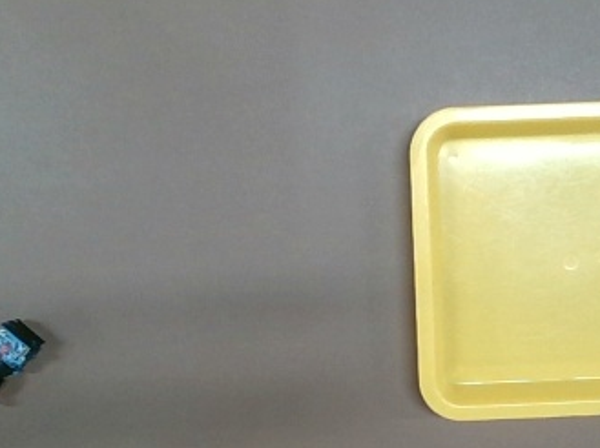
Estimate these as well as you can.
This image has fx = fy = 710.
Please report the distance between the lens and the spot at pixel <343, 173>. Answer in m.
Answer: Roughly 0.611 m
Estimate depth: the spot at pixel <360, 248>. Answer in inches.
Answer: Roughly 24.1 in
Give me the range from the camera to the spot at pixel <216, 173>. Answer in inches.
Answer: Roughly 24.7 in
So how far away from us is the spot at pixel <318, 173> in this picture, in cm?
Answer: Roughly 61.4 cm
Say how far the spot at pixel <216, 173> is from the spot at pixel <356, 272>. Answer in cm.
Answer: Roughly 14.7 cm
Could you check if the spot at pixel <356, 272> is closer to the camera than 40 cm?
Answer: No
